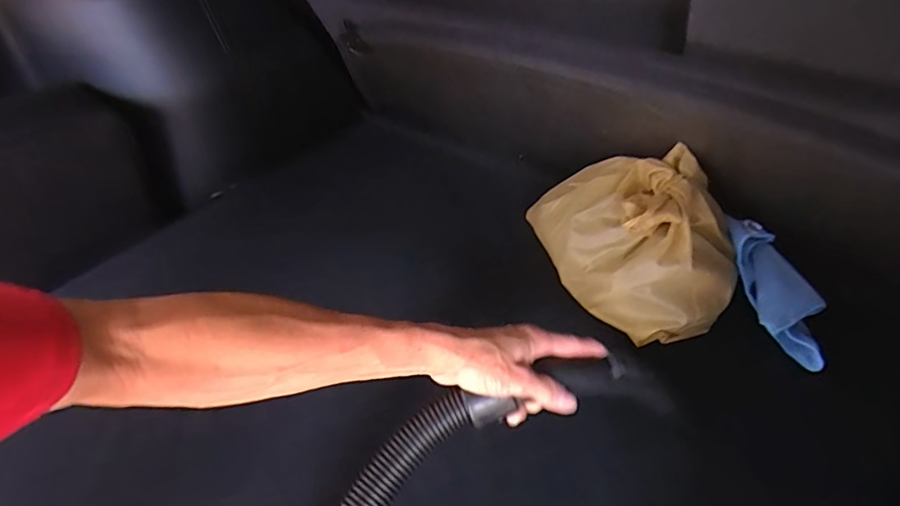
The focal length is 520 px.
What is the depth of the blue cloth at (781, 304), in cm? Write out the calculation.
Edges: (727, 216), (820, 371)
Real span ≈ 22.0 cm
Span in pixels = √((820 - 727)² + (371 - 216)²) = 181 px
Depth = focal length · real span / span in pixels = 520 · 22.0 / 181 = 63.2 cm
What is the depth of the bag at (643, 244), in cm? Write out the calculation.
Edges: (598, 161), (696, 336)
Real span ≈ 25.9 cm
Span in pixels = √((696 - 598)² + (336 - 161)²) = 201 px
Depth = focal length · real span / span in pixels = 520 · 25.9 / 201 = 67.0 cm
